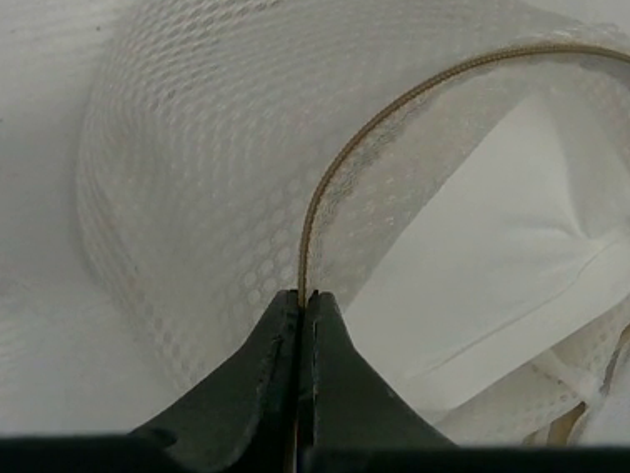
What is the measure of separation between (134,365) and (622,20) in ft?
0.797

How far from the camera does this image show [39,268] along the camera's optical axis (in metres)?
0.216

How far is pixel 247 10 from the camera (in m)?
0.210

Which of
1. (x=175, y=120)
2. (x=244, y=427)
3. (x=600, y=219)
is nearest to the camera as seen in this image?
(x=244, y=427)

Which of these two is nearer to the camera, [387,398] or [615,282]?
[387,398]

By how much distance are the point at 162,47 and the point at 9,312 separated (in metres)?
0.099

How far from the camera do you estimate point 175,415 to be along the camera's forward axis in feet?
0.267

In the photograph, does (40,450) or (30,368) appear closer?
(40,450)

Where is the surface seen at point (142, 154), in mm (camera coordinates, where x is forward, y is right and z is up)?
(201, -53, 26)

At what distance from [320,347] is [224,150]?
9.5 centimetres

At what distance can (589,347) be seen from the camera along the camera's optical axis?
0.788 feet

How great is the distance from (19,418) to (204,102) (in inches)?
4.85

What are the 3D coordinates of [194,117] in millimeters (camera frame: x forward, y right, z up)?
(195, -36, 36)

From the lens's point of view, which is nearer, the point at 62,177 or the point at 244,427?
the point at 244,427

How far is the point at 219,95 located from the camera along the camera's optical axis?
0.645ft

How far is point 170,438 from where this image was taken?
70mm

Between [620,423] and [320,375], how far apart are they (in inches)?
10.83

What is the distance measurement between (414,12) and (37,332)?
0.538 feet

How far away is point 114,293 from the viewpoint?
22.2cm

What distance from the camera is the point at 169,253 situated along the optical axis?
0.653 feet

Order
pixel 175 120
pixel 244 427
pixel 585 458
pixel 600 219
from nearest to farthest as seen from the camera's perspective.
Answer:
pixel 585 458 → pixel 244 427 → pixel 175 120 → pixel 600 219

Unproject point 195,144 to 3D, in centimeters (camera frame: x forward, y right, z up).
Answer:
(19.2, -3.5, 2.7)

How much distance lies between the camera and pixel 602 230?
0.219 m
